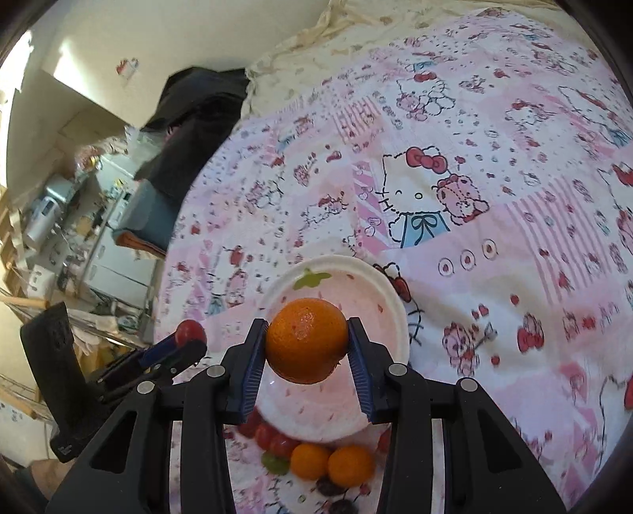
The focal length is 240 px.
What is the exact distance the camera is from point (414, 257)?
0.691ft

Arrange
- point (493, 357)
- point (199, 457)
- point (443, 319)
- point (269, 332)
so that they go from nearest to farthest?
point (199, 457)
point (269, 332)
point (493, 357)
point (443, 319)

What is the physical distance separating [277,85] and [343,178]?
2.575 ft

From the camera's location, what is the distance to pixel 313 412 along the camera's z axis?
0.716ft

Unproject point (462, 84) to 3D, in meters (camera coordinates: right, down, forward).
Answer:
(0.235, -0.268, 0.235)

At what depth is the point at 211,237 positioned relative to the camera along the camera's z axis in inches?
18.06

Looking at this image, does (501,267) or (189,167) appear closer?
(501,267)

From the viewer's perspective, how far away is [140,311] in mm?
2042

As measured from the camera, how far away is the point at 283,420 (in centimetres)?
21.8

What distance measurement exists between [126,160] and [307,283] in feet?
10.44

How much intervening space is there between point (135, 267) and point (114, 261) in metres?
0.26

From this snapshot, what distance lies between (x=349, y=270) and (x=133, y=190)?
3.12 m

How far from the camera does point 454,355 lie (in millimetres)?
164

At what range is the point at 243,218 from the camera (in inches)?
16.98

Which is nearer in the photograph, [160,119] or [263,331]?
[263,331]

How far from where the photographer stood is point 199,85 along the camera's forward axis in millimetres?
838

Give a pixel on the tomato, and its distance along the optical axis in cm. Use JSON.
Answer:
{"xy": [190, 331], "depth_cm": 19.0}

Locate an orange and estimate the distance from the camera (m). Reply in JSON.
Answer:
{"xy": [307, 339], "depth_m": 0.099}

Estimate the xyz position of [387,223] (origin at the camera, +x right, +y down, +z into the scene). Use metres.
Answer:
(0.084, -0.041, 0.244)
